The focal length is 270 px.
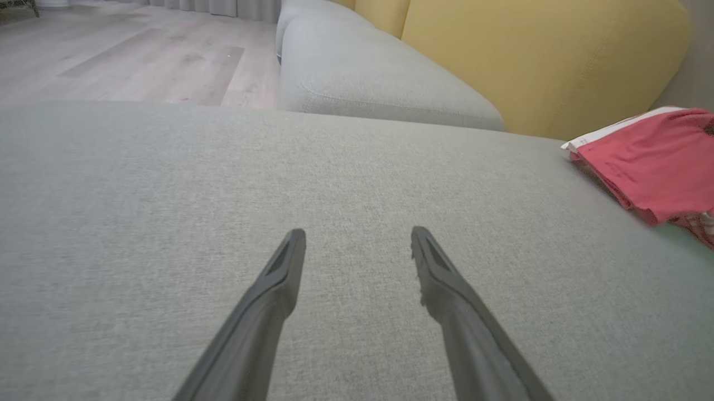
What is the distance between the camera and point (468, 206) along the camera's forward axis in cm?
25.4

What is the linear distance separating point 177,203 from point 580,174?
1.591 feet

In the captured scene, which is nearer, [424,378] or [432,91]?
[424,378]

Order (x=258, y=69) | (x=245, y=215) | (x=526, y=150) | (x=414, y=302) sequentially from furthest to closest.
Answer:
(x=258, y=69) > (x=526, y=150) > (x=245, y=215) > (x=414, y=302)

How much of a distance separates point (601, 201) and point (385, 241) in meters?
0.301

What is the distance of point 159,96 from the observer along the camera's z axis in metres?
1.154

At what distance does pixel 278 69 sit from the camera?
1753 mm

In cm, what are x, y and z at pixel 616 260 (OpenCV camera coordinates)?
(24.1, 4.5, 24.3)

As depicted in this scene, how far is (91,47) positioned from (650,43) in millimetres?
2449

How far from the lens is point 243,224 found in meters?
0.193

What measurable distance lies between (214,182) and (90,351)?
0.135 m

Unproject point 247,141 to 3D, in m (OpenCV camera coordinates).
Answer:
(-0.112, -0.073, 0.279)

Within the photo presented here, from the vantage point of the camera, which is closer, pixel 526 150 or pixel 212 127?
pixel 212 127

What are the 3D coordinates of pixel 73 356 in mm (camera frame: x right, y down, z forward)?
(-133, 68, 119)

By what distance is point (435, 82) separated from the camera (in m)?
0.719

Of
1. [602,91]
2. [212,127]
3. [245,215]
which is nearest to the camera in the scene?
[245,215]

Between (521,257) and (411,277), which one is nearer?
(411,277)

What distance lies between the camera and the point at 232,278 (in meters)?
0.162

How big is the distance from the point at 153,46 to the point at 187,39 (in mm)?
332

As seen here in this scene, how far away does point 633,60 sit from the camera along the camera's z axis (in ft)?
1.835

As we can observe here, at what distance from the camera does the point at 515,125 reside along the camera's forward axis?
728mm

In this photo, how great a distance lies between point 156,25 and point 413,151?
281.5 cm

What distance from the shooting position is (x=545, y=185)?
318mm
